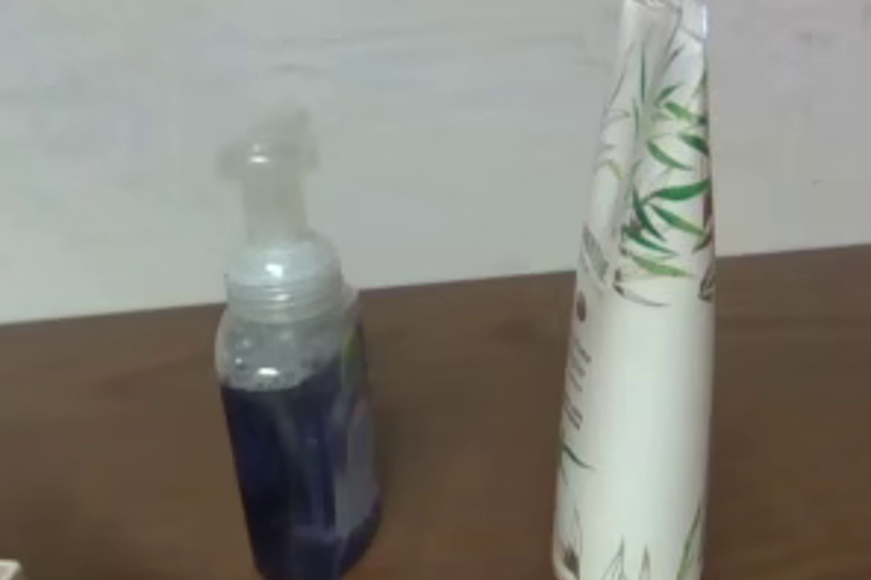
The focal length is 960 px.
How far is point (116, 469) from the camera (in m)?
0.460
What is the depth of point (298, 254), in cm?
32.6
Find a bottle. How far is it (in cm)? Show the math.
Pixel: (292, 354)
Opposite edges: (215, 363), (364, 342)
Size in pixels = sqrt((364 - 215)^2 + (363 - 342)^2) = 150 px
Real size: about 5.6 cm
Depth = focal length * real size / size in pixels = 960 * 5.6 / 150 = 35.8 cm
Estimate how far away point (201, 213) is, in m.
0.570
